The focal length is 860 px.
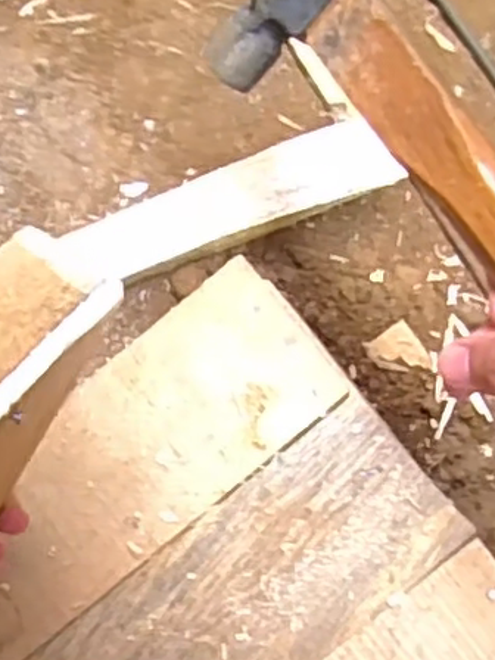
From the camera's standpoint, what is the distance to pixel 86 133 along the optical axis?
0.544m

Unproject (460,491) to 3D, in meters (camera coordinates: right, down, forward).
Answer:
(0.128, 0.097, 0.502)

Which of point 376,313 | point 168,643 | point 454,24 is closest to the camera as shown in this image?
point 168,643

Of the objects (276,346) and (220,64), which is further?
(276,346)

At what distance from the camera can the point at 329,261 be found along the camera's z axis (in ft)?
1.711

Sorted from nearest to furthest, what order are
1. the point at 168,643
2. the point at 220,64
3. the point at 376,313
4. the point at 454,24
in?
the point at 220,64, the point at 168,643, the point at 376,313, the point at 454,24

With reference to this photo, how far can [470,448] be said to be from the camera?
1.697 feet

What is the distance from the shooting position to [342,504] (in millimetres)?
408

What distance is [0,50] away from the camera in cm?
58.5

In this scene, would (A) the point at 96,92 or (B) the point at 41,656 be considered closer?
(B) the point at 41,656

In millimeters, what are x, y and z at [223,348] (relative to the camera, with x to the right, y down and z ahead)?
(-12, 10, 432)

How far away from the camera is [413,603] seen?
1.295ft

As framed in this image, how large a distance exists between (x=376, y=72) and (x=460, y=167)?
0.147 ft

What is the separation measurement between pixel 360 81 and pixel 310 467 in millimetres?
184

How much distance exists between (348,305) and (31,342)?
0.293 meters

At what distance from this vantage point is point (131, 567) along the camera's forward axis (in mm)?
416

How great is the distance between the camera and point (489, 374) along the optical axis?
0.282 m

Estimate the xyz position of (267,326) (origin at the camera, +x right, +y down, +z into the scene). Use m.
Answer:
(0.010, -0.001, 0.433)

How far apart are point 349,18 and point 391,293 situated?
0.788 feet

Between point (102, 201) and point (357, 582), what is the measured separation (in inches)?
10.73

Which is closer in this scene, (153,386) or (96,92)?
(153,386)

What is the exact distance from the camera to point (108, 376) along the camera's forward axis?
436 mm

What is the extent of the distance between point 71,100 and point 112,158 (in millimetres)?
49
